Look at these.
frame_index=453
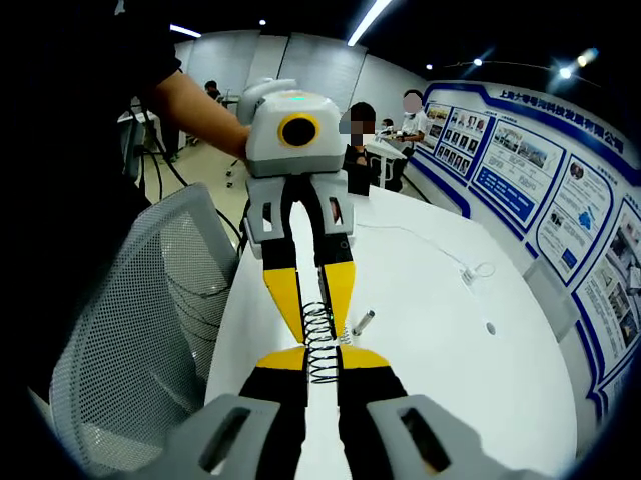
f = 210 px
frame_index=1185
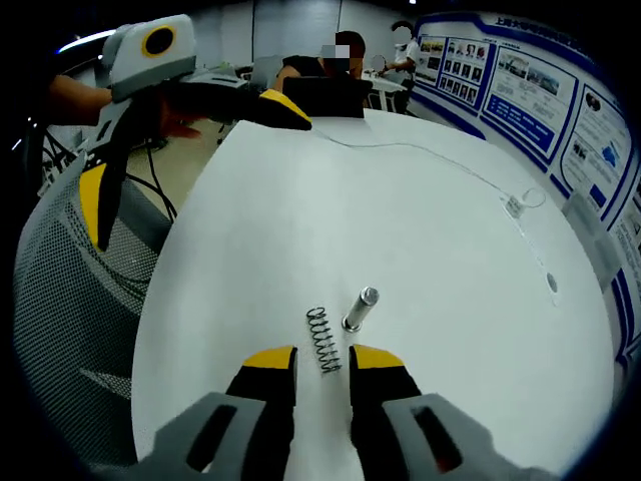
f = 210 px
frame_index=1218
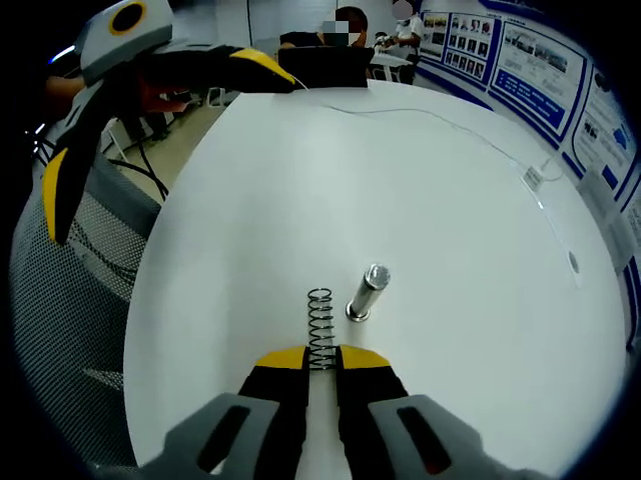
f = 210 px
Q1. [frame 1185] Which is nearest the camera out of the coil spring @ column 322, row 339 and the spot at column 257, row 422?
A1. the spot at column 257, row 422

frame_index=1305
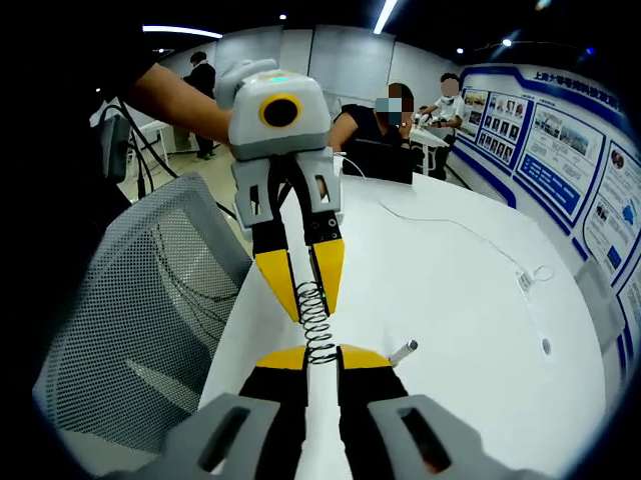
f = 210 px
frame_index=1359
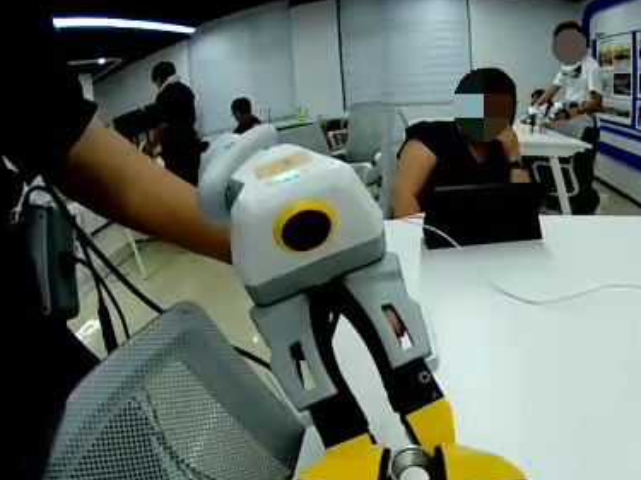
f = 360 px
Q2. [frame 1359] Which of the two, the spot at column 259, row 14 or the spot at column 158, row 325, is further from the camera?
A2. the spot at column 259, row 14

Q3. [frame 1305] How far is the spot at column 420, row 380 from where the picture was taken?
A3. 0.20 meters

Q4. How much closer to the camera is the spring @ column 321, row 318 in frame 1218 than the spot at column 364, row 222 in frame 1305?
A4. 0.29 meters

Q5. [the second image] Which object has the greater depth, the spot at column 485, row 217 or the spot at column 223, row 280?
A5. the spot at column 485, row 217

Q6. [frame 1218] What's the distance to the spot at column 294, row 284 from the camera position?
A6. 0.15 meters

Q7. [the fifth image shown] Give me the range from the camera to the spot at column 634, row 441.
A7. 0.18 meters

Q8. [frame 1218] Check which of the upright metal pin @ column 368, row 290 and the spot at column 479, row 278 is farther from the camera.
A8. the spot at column 479, row 278

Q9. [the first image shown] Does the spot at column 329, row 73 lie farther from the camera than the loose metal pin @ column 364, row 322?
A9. yes

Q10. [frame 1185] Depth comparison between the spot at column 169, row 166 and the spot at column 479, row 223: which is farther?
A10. the spot at column 169, row 166

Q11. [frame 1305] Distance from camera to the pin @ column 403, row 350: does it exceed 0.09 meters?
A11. yes

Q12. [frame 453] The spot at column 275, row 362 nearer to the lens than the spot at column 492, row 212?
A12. yes

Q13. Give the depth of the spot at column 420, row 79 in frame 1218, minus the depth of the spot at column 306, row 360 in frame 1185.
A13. 2.65 meters

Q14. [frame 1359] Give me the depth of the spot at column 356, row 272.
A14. 0.19 meters

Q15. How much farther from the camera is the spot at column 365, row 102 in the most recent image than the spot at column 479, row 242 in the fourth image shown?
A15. 3.74 meters

